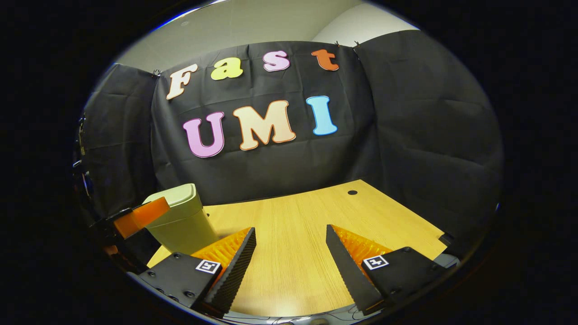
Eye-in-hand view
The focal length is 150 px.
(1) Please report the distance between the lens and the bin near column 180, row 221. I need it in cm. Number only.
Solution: 28.5
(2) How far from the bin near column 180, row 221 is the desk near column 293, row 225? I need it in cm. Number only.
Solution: 41.5
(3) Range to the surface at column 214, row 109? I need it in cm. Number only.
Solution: 79.4
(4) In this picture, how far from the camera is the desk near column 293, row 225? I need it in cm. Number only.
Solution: 56.3
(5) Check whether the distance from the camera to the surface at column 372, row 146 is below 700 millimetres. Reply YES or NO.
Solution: NO
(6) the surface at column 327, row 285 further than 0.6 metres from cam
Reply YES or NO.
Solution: NO
